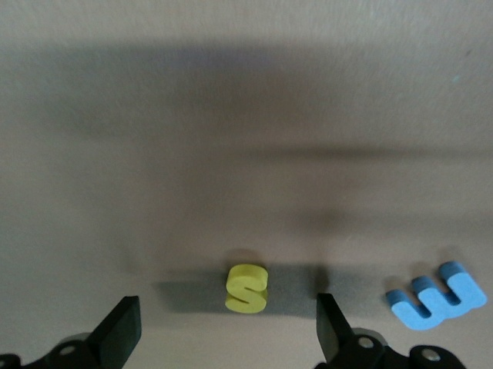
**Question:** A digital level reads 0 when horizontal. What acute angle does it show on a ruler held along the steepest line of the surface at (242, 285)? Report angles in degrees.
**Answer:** Around 4 degrees

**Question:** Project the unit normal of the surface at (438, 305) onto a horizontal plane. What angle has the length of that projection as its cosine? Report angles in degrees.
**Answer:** Around 87 degrees

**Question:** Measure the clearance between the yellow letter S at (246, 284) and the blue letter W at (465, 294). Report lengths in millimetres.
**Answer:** Around 55 millimeters

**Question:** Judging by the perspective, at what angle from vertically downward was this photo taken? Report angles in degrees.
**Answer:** Around 27 degrees

